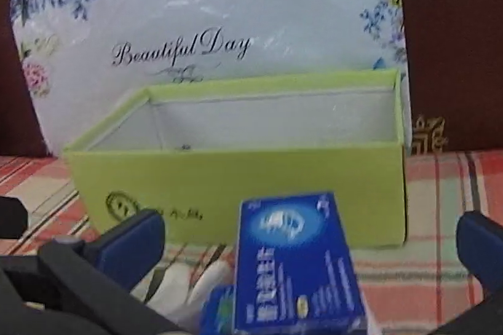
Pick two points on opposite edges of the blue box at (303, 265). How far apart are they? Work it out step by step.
Physical size: about 5.6 cm
Edges: (236, 268), (352, 263)
Size in the image = sqrt((352 - 236)^2 + (268 - 263)^2) = 116 px
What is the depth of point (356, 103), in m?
0.45
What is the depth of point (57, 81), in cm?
52.4
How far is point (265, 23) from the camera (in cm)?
45.4
